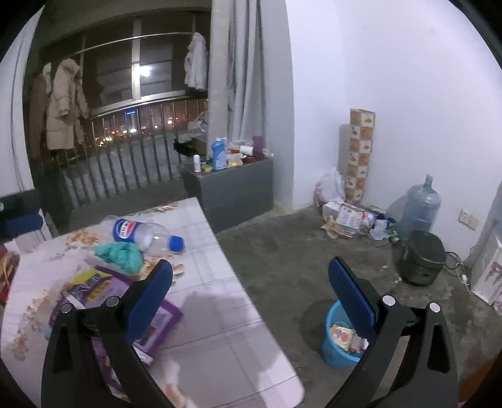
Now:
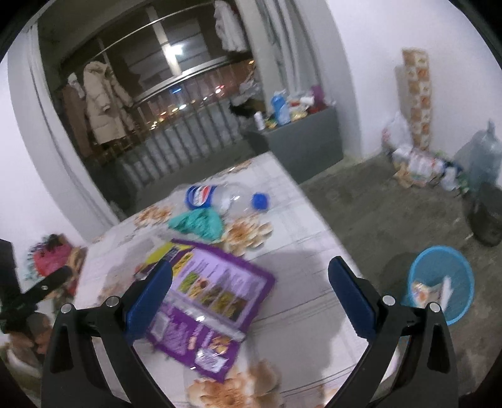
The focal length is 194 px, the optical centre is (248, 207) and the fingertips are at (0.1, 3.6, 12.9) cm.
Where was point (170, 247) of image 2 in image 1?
[94, 272]
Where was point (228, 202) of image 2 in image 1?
[149, 240]
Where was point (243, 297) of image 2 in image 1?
[151, 325]
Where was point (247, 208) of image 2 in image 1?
[165, 248]
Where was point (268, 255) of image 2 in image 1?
[177, 293]
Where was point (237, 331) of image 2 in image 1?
[145, 355]
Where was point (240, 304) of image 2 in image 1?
[149, 332]
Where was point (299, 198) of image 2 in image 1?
[215, 244]
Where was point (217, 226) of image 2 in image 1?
[137, 260]
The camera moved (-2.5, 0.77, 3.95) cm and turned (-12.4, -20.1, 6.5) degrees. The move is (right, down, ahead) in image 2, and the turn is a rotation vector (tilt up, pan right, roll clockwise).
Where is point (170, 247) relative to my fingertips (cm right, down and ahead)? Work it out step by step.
In image 1: (94, 272)
Lens distortion: too large to triangulate
Depth ≈ 31.2 cm
Right of the camera ≈ -13.5 cm
Down from the camera ≈ 6.8 cm
Offset = (right, down, depth) − fingertips = (-13.5, 6.8, 31.2) − (0.1, 3.6, 12.9) = (-13.6, 3.2, 18.3) cm
Between the fingers? no
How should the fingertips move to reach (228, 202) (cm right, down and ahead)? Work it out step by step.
In image 1: (149, 240)
Lens distortion: too large to triangulate
Depth ≈ 36.6 cm
Right of the camera = (x − centre x) × depth ÷ focal length = (228 − 248) × 36.6 ÷ 194 = -3.8 cm
Down from the camera = (y − centre y) × depth ÷ focal length = (202 − 207) × 36.6 ÷ 194 = -0.9 cm
Offset = (right, down, depth) − fingertips = (-3.8, -0.9, 36.6) − (0.1, 3.6, 12.9) = (-3.9, -4.5, 23.7) cm
Between the fingers? no
